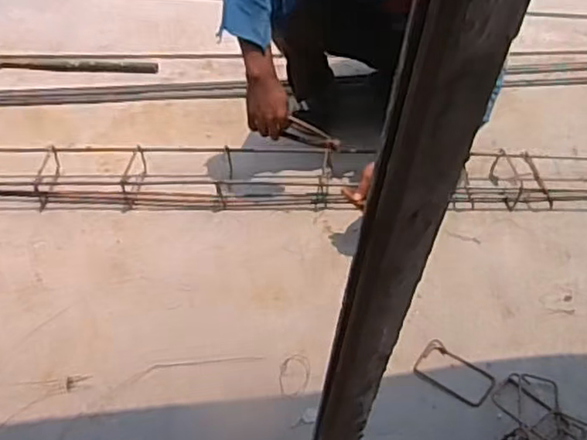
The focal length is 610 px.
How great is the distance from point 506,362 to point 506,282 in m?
0.240

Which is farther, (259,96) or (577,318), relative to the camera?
(259,96)

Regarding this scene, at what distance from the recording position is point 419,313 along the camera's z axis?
1.329m

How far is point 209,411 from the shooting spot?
119.9 centimetres

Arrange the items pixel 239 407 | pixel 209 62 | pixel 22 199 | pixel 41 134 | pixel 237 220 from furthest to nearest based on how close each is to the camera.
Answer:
pixel 209 62
pixel 41 134
pixel 22 199
pixel 237 220
pixel 239 407

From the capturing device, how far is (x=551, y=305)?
130.1 centimetres

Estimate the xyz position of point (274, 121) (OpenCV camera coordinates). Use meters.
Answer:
(-0.037, -0.236, 1.555)

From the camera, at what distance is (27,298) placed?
1.530m

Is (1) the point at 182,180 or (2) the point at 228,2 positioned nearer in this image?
(2) the point at 228,2

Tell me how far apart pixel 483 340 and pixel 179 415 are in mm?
643

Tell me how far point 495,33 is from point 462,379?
994mm

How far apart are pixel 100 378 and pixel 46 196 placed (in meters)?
0.695

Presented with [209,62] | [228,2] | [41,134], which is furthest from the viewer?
[209,62]

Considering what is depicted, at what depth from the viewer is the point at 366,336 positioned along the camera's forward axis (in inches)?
19.75

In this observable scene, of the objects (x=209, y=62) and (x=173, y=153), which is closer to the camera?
(x=173, y=153)

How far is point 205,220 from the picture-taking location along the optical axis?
1.662 metres

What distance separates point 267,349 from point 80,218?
2.326ft

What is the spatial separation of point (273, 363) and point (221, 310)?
20.4 centimetres

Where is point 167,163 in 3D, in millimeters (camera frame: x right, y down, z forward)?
(-347, -153, 1855)

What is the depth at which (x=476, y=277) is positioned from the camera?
4.569 ft

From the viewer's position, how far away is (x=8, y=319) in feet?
4.908

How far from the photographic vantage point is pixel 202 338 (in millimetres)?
1355

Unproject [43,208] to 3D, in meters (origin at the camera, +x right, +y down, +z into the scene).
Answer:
(-0.656, -0.021, 1.783)
